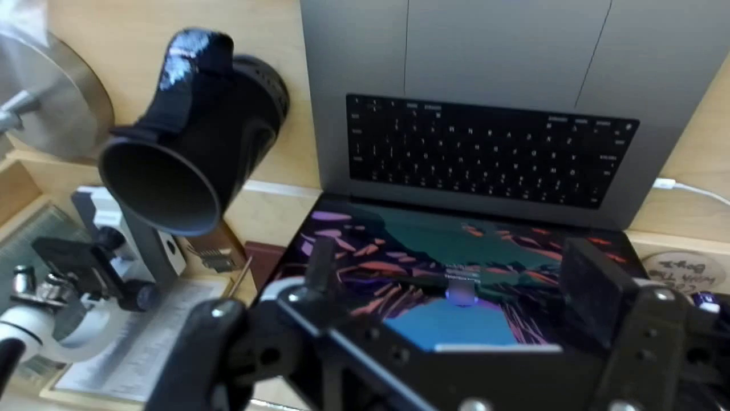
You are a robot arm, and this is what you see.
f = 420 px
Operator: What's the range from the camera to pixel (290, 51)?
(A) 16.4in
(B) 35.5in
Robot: A
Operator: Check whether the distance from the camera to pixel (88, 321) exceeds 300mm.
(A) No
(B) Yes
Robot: B
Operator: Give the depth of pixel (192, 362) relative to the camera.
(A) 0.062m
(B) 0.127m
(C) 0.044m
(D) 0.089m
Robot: D
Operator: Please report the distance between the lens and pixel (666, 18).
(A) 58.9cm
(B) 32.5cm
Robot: B
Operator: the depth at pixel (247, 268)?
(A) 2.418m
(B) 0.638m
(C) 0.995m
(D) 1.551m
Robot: B
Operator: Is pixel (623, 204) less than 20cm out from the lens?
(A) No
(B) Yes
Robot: A
